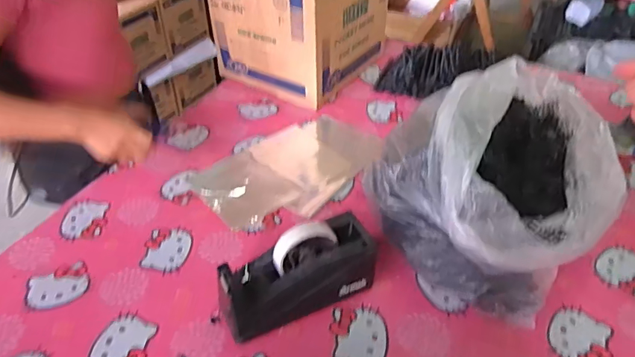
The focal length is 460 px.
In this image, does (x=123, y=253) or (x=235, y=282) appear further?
(x=123, y=253)

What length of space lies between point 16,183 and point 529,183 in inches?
38.37

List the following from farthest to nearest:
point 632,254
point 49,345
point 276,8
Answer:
point 276,8, point 632,254, point 49,345

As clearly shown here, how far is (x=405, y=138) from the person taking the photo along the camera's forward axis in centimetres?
63.4

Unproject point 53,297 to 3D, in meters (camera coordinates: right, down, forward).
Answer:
(-0.369, 0.167, 0.636)

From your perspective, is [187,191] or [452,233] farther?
[187,191]

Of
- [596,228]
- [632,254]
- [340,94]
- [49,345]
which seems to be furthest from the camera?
[340,94]

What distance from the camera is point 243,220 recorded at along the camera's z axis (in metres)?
0.736

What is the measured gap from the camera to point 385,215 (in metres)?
0.640

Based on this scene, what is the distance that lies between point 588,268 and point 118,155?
2.501 ft

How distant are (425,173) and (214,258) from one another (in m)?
0.333

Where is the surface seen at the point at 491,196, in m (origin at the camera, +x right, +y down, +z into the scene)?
(0.208, 0.022, 0.544)

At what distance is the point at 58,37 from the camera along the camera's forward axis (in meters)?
0.802

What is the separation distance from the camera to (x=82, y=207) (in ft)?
2.512

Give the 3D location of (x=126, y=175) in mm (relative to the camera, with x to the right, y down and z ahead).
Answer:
(-349, -6, 833)

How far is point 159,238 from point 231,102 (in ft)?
1.359

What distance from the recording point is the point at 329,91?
3.268 feet

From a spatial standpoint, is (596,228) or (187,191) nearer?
(596,228)

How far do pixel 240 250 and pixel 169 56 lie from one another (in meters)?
1.752

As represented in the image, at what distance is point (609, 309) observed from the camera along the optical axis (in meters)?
0.616

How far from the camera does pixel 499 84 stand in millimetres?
656

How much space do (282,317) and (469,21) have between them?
225.7 centimetres

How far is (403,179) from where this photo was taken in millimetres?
609
